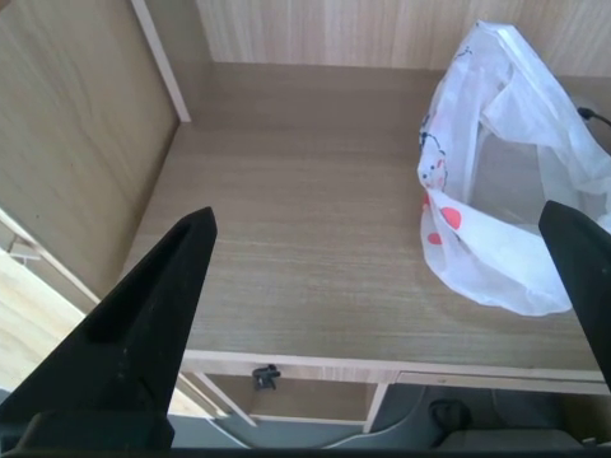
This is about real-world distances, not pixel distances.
direct distance the spot at pixel 43,261–the spot at pixel 570,135: 57.8 cm
camera-to-spot at pixel 43,261 distance: 40.8 cm
the spot at pixel 570,135 depth value: 48.5 cm
distance from camera to the spot at pixel 143,363: 8.7 cm
